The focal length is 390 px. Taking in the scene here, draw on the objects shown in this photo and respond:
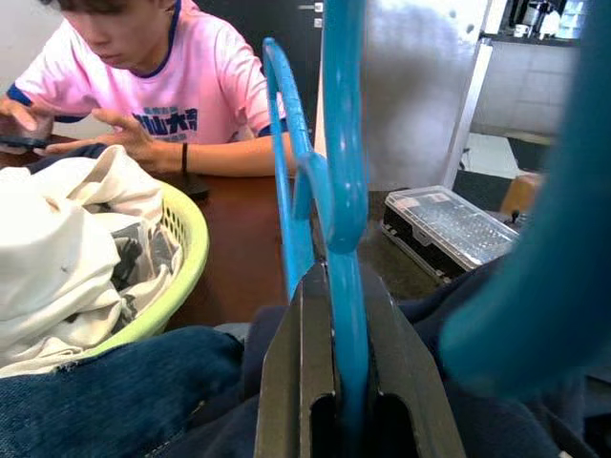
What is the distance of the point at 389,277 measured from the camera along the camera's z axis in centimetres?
39.5

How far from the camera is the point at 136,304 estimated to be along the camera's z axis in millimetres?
273

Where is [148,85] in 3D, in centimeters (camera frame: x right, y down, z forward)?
(-28.9, -25.1, 72.0)

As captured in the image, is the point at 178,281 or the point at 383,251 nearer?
the point at 178,281

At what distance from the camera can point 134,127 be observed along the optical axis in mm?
574

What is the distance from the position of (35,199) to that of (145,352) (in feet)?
0.41

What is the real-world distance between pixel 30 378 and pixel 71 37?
0.76 meters

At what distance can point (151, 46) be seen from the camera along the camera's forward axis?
64.9cm

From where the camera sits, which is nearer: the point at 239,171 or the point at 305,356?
the point at 305,356

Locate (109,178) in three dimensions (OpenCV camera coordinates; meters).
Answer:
(-0.180, -0.038, 0.357)

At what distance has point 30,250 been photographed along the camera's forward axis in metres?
0.22

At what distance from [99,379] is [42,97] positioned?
777 millimetres

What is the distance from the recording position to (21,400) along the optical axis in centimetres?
15.0

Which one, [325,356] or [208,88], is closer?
[325,356]

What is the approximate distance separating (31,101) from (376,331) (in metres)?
0.91

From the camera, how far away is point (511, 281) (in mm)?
61

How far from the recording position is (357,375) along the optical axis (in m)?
0.07

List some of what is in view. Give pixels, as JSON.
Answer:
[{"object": "hanger", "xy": [334, 172]}]
